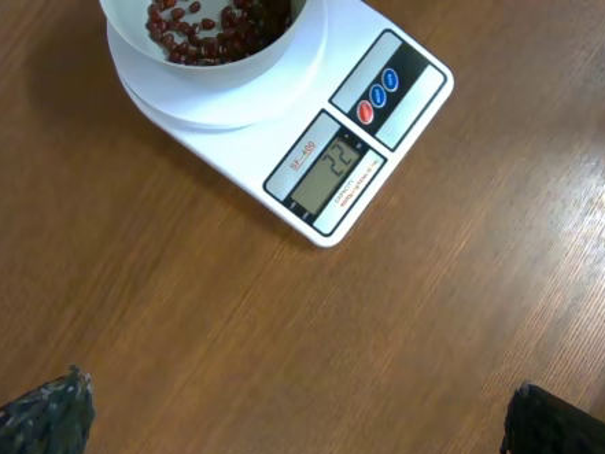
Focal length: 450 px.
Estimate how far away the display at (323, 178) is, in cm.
30.4
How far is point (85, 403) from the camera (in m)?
0.094
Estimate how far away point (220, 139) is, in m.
0.292
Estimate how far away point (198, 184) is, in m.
0.313
